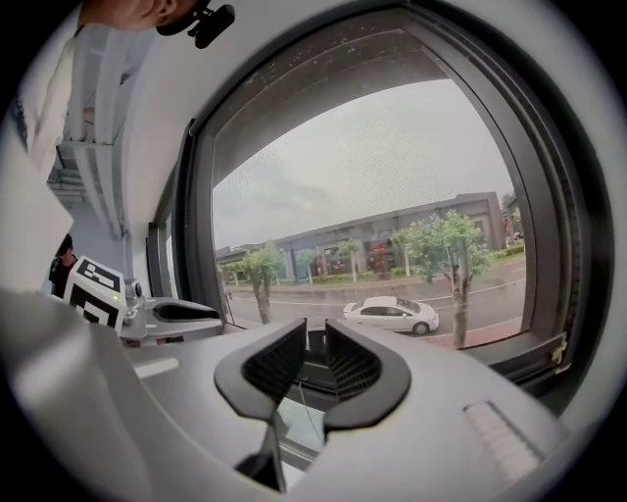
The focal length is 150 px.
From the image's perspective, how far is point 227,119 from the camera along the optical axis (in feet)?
1.166

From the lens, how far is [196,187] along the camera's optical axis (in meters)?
0.401

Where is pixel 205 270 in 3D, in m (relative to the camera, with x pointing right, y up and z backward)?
(-0.344, -0.078, -0.399)

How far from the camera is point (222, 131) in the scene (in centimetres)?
37.8

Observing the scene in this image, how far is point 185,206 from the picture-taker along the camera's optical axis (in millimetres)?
387

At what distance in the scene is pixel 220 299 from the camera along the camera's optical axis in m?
0.407

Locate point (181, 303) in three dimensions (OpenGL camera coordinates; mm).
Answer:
(-191, -84, -161)

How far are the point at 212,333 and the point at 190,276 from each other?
0.366 m

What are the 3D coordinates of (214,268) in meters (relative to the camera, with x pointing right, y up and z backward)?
(-0.322, -0.073, -0.416)

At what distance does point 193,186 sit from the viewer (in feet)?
1.300

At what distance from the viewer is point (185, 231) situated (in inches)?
14.99

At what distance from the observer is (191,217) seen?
0.390 meters

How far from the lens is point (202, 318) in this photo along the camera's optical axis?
0.164 meters
